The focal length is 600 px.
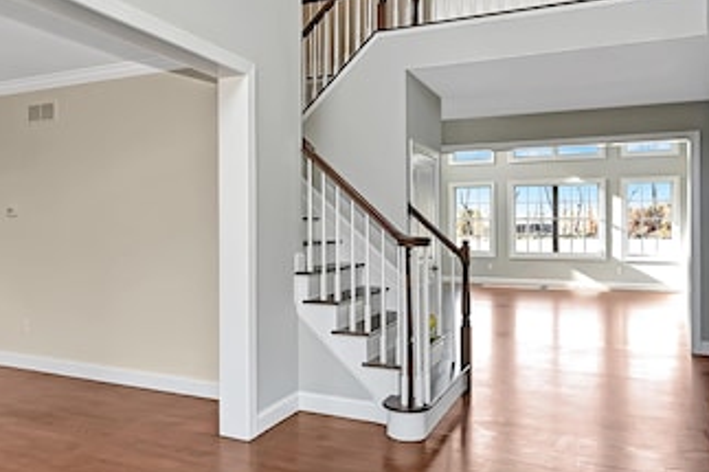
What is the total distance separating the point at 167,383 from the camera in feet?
16.5

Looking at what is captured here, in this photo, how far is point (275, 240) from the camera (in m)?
4.13

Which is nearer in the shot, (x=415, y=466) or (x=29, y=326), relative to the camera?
(x=415, y=466)

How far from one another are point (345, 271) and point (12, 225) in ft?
11.5

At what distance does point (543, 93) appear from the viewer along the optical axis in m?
6.14

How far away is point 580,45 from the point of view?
4528mm

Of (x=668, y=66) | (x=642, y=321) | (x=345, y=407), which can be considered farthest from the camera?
(x=642, y=321)

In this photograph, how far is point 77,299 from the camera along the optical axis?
18.0 ft

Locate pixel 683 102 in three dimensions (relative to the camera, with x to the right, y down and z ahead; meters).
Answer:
(3.62, -1.46, 6.83)

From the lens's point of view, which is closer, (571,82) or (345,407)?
(345,407)

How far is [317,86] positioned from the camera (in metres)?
5.71

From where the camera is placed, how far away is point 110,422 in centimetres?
418

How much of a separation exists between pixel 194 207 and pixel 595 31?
3.36m

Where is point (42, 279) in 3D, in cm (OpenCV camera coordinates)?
(-305, 44, 569)

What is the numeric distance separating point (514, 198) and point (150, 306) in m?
9.91

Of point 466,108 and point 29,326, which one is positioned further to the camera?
point 466,108

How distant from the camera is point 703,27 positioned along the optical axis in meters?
4.27

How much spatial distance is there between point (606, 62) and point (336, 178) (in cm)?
241

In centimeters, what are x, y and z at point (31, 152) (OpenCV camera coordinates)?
(-317, -80, 578)

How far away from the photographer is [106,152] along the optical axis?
5387 millimetres

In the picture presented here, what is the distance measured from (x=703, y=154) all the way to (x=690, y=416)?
3513mm

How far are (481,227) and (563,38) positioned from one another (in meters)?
9.33

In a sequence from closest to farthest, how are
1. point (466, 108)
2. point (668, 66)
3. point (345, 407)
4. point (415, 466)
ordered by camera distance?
1. point (415, 466)
2. point (345, 407)
3. point (668, 66)
4. point (466, 108)
